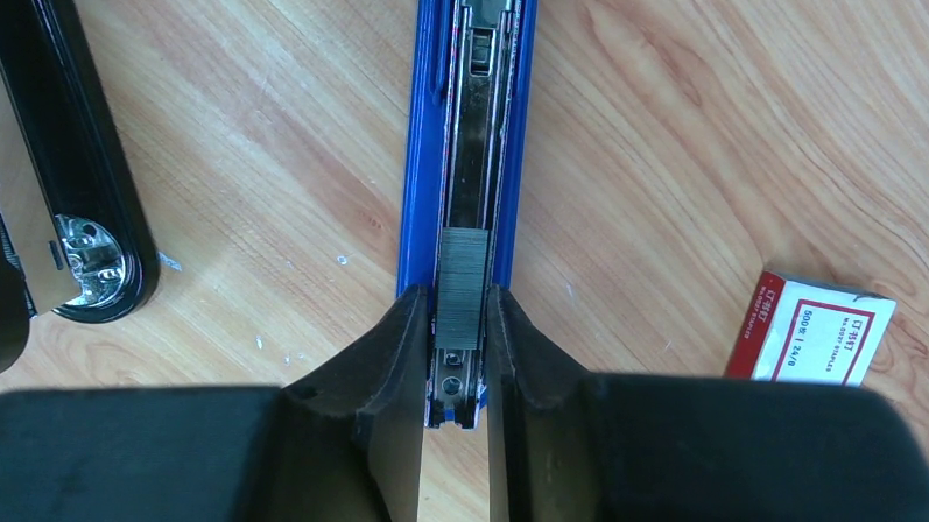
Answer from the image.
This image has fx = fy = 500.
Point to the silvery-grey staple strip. [464, 269]
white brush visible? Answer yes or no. no
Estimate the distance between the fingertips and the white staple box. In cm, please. ~12.7 cm
